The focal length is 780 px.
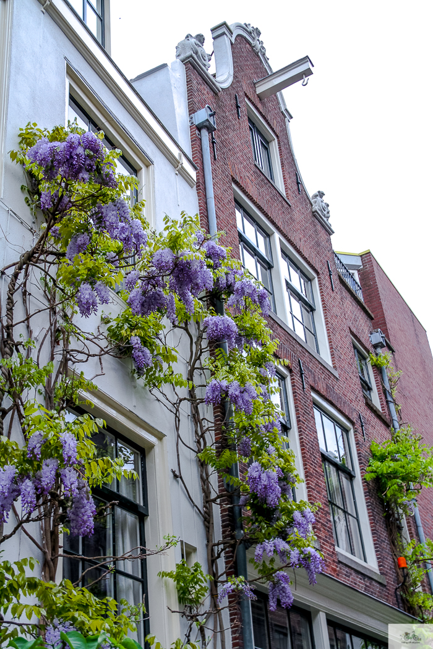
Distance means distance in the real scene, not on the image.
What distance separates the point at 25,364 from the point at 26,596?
1.94 m

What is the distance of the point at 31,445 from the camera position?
5211 millimetres

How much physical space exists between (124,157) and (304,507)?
5081 millimetres

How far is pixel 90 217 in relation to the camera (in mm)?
7105

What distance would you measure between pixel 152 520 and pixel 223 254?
3473 mm

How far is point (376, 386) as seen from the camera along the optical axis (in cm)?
1867

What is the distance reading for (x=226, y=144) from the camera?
13500 millimetres

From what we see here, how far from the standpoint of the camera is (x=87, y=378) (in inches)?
299

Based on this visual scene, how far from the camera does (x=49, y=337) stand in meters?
7.12

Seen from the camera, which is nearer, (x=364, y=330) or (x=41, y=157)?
(x=41, y=157)

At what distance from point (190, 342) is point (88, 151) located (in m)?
3.43

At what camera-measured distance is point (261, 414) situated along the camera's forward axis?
29.5 ft

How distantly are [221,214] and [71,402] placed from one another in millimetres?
6008

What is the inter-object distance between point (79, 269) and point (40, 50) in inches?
129

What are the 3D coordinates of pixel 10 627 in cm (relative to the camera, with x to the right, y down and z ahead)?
(-145, 214, 553)

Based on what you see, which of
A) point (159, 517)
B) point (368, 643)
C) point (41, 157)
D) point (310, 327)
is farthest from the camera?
point (310, 327)

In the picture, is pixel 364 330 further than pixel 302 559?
Yes

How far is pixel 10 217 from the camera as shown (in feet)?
23.5

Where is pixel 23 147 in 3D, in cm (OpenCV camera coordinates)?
(-186, -170, 752)

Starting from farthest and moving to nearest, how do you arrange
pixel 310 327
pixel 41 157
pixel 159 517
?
pixel 310 327
pixel 159 517
pixel 41 157

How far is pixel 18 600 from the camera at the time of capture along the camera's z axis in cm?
486

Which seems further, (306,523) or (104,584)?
(306,523)

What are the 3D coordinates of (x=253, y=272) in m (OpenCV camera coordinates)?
(0.63, -0.89, 13.42)
